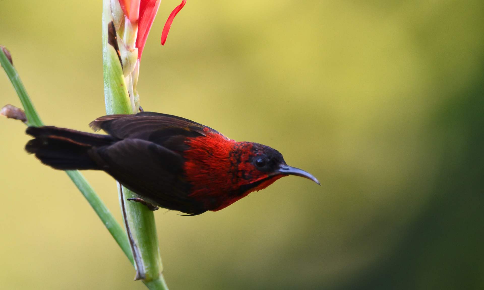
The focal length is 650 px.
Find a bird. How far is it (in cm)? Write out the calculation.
Location: (165, 160)
Opposite edges: (30, 140), (318, 181)
Apparent size = √((318 − 30)² + (181 − 140)²) = 291 px
True size ≈ 11.0 cm
Distance = focal length × true size ÷ apparent size = 650 × 11.0 ÷ 291 = 24.6 cm
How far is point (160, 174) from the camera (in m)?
0.242
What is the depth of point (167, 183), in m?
0.243
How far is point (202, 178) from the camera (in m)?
0.250
